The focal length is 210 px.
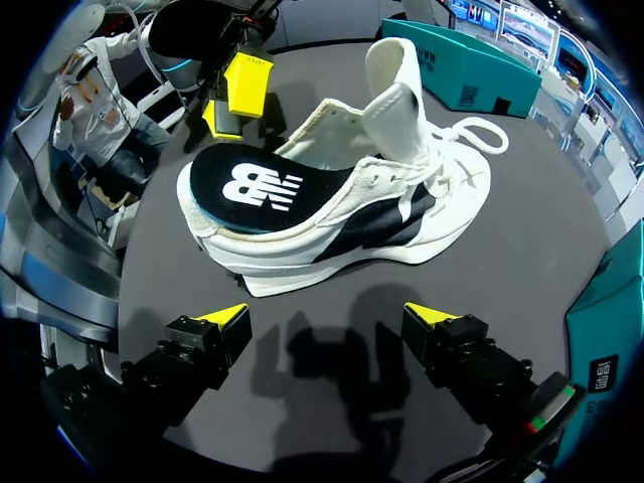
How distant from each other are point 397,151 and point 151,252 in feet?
1.07

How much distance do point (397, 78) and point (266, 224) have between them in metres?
0.10

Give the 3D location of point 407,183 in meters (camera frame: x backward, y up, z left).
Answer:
(-0.122, 0.029, -0.049)

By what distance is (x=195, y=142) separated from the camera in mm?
344

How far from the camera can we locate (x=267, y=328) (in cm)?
17.6

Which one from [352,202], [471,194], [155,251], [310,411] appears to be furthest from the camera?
[155,251]

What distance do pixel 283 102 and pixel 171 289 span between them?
1.252 feet

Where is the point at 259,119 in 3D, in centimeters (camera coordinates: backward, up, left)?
(-34.4, 20.9, 12.5)

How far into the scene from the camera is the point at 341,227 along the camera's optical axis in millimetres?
126

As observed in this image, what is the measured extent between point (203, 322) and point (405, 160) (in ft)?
0.42

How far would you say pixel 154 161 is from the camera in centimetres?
34.8

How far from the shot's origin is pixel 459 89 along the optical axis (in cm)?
26.5

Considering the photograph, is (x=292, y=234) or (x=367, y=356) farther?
(x=367, y=356)

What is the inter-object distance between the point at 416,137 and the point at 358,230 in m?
0.07

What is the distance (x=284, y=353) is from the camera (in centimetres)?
16.4

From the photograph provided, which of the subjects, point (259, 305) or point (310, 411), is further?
point (259, 305)

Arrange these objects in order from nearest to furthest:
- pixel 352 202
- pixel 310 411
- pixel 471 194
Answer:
pixel 352 202, pixel 310 411, pixel 471 194

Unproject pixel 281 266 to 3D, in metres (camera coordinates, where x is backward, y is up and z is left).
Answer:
(-0.146, -0.024, 0.032)

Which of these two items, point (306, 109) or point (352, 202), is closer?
point (352, 202)

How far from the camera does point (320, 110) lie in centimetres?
12.6

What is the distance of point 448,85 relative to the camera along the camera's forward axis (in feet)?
0.92

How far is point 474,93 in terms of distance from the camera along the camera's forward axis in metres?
0.27

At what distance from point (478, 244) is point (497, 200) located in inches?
3.21
